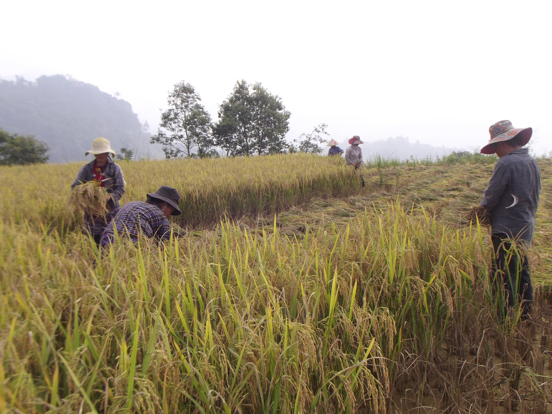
farther from viewpoint the dark trousers @ column 511, row 274 vs the harvested rice bundle @ column 90, row 199: the harvested rice bundle
point column 406, row 268–the dark trousers @ column 511, row 274 distance: 3 feet
distance between the harvested rice bundle @ column 90, row 199 and the gray shirt @ column 514, row 195: 13 feet
the gray shirt @ column 514, row 195 camera range: 9 feet
